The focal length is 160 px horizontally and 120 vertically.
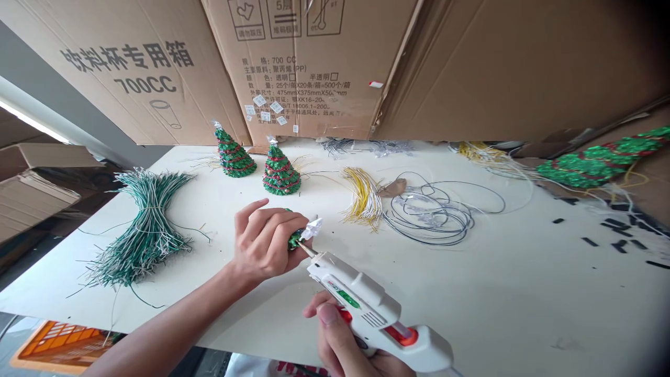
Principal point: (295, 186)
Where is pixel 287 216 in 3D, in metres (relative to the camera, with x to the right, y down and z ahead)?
(-0.009, 0.046, 0.190)

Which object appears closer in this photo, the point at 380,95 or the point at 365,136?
the point at 380,95

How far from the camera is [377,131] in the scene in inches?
17.87

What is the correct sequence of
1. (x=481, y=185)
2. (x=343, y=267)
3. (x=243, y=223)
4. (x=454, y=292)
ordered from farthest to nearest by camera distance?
(x=481, y=185), (x=454, y=292), (x=243, y=223), (x=343, y=267)

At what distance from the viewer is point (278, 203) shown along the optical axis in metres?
0.398

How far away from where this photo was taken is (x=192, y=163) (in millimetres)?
511

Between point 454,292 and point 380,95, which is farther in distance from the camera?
point 380,95

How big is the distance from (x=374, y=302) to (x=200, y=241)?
34.1 centimetres

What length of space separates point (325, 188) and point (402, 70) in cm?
35.7

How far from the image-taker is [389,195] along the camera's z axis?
39.2cm

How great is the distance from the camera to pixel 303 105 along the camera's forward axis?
42.2cm

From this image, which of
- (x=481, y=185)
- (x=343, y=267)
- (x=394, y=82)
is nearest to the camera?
(x=343, y=267)

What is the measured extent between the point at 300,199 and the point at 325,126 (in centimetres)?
28.0

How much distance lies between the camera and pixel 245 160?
1.474ft

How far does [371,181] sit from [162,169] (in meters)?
0.586

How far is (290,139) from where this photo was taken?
0.593 meters

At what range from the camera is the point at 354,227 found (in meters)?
0.346

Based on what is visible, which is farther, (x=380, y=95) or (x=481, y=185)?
(x=481, y=185)

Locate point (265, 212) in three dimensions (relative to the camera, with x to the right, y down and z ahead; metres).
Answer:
(-0.034, 0.038, 0.188)

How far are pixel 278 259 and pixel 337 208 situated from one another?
0.239 meters

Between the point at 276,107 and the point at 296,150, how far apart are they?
16.9 cm

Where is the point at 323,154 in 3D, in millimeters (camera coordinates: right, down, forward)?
(90, -140, 524)

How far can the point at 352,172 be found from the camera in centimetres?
44.3
